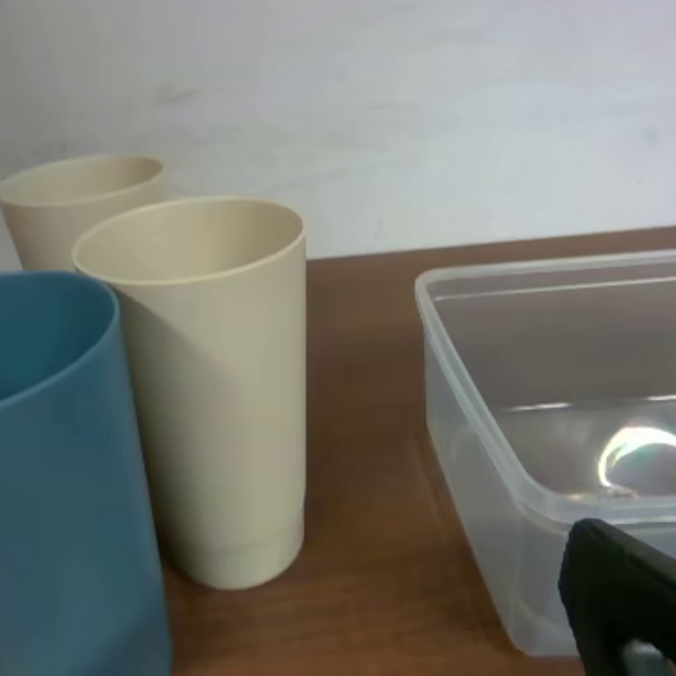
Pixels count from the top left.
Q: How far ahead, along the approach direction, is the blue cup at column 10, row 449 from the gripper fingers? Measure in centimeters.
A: 6.5 centimeters
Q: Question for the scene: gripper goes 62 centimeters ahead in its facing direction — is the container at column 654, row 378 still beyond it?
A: no
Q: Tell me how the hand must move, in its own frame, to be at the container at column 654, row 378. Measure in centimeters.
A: right: 23.6 centimeters; down: 11.7 centimeters; forward: 26.1 centimeters
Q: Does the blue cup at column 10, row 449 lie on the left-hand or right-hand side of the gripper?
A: left
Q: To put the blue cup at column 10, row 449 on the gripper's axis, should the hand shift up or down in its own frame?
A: down
